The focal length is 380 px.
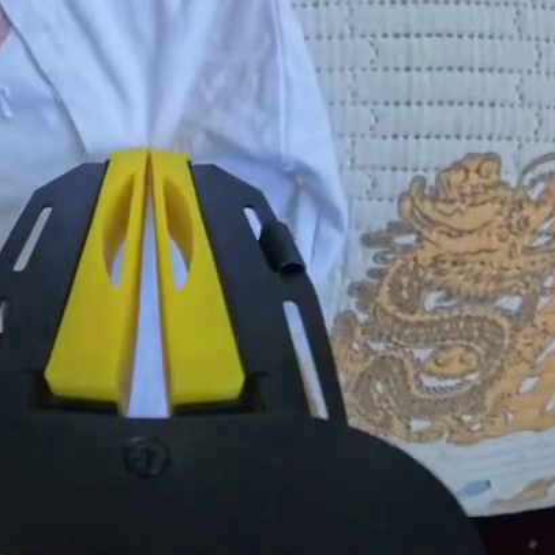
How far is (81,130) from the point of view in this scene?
0.548 feet

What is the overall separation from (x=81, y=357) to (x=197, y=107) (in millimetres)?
135

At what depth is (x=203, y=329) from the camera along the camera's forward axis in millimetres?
74

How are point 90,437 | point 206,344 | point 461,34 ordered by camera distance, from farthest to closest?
point 461,34, point 206,344, point 90,437

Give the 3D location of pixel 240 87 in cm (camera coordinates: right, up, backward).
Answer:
(-1.3, 8.1, -15.4)

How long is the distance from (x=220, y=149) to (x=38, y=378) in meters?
0.134

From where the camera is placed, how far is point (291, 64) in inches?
5.78

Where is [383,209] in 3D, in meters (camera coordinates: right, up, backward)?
(0.049, 0.028, -0.175)

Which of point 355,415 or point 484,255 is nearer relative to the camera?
point 484,255

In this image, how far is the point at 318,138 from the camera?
16.1 centimetres

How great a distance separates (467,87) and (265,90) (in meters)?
0.089

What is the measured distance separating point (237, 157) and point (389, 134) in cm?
6.8

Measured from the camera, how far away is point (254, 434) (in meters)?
0.058

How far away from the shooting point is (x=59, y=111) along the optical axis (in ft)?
0.548

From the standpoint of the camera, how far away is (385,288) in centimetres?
19.4

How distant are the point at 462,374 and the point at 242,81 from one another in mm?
190

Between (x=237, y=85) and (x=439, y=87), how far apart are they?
0.089 m

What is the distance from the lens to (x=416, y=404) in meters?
0.221

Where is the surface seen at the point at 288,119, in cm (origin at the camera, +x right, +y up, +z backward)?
(0.7, 6.5, -15.5)

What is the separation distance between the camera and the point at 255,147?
0.532 ft

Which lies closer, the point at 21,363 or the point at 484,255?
the point at 21,363

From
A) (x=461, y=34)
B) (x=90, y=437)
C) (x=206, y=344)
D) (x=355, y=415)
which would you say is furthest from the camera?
(x=355, y=415)
